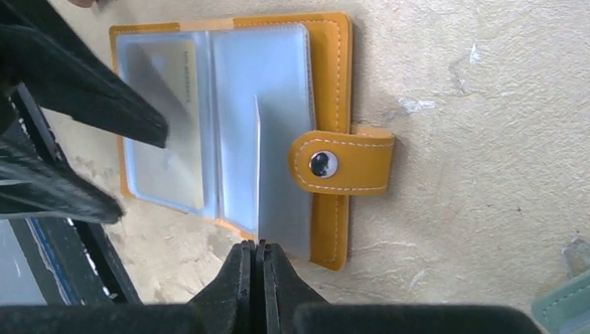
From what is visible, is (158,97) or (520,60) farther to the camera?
(158,97)

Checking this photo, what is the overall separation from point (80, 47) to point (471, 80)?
149 mm

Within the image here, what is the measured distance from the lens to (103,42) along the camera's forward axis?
0.26m

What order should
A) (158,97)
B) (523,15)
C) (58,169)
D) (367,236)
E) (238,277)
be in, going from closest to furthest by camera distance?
(238,277) → (523,15) → (58,169) → (367,236) → (158,97)

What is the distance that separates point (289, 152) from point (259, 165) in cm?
2.7

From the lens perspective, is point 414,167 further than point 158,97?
No

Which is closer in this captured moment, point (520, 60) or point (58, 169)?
point (520, 60)

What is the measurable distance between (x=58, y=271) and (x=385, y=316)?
1.321 ft

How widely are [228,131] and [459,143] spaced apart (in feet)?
0.33

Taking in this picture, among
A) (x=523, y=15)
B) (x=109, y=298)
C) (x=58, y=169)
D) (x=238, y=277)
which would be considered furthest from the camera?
(x=109, y=298)

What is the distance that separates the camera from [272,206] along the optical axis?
0.629ft

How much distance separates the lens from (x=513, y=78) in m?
0.14

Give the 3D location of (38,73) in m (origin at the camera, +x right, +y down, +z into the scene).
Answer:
(-0.112, -0.041, 0.181)

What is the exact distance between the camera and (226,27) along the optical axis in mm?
196

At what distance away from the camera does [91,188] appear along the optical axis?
0.529ft

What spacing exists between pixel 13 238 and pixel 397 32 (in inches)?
16.85

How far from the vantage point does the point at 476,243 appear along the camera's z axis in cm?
15.5

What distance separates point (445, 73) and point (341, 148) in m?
0.04

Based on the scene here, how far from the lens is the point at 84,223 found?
0.34m

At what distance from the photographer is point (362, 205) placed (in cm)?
17.8

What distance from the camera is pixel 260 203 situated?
0.640 feet

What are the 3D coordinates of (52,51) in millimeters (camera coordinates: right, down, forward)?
(-97, -46, 167)

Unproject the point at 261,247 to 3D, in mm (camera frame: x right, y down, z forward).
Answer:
(-11, 25, 135)
